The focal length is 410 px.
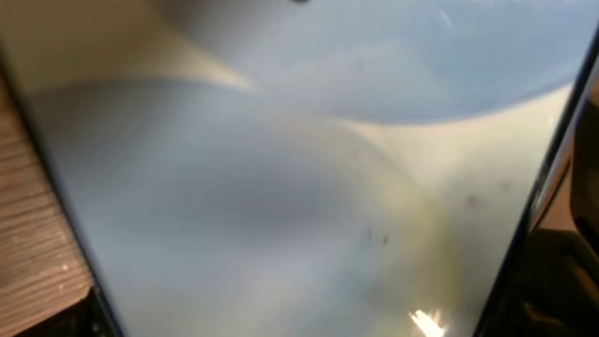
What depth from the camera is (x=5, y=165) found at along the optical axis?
0.137 metres

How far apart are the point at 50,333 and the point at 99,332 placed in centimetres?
1.4

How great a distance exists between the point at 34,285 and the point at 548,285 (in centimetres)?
18.4

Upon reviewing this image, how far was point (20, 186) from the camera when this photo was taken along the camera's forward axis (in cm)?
14.2

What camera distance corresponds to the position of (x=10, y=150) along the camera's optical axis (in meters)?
0.136

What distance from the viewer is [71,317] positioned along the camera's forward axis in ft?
0.268

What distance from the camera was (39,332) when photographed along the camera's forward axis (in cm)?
7.3

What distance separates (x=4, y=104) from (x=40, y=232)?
0.167ft

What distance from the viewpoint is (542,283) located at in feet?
0.367

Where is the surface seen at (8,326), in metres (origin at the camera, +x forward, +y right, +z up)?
(0.166, -0.118, -0.064)

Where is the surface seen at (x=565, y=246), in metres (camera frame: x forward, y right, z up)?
(0.119, 0.081, -0.023)

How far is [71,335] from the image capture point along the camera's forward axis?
0.264 feet

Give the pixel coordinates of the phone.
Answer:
(309,173)

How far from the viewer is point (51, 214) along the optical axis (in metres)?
0.153

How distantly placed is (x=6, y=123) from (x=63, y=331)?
0.085 meters
